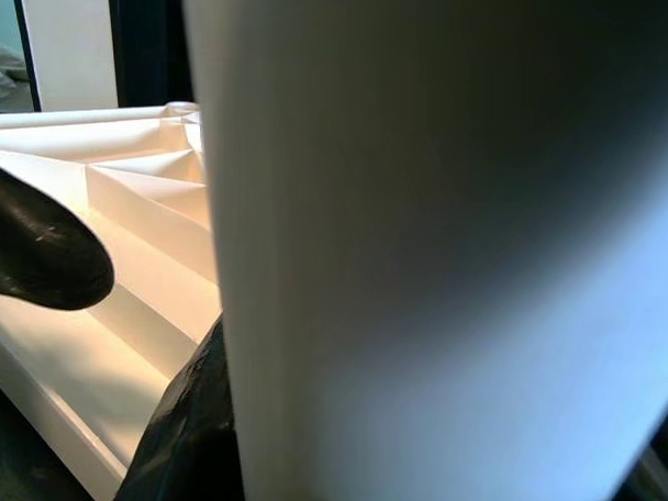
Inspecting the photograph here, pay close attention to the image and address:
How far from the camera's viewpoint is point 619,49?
4.1 cm

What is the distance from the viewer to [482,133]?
0.04 metres

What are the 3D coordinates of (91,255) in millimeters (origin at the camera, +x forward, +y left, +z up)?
(86, 48, -1)

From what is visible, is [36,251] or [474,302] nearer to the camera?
[474,302]

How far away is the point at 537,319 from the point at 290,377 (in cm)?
3.1

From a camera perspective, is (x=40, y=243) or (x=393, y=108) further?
(x=40, y=243)

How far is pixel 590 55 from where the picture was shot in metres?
0.04

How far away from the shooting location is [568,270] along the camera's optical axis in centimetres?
5.0

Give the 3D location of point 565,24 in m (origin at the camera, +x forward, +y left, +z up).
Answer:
(0.040, -0.021, 0.020)

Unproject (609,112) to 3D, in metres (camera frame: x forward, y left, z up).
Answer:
(0.043, -0.027, 0.013)

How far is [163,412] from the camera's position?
6.5cm

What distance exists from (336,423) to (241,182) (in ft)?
0.11

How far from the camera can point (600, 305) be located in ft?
0.17

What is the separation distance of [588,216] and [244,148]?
3.8 centimetres

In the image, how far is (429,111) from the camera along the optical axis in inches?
1.70

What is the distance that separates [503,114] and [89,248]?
0.08m

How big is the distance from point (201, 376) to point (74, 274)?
0.04 m

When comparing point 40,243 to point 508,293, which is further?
point 40,243

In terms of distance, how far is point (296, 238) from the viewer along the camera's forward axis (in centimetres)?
5.1

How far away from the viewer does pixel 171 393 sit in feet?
0.22
